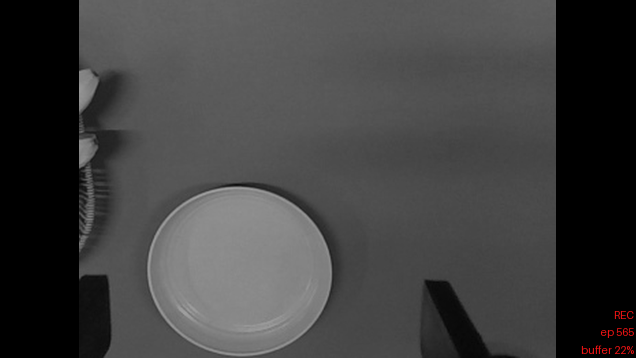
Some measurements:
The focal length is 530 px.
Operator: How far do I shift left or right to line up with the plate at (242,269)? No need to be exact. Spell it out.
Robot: six centimetres to the left
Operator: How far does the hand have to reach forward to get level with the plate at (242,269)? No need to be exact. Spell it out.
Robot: forty-one centimetres
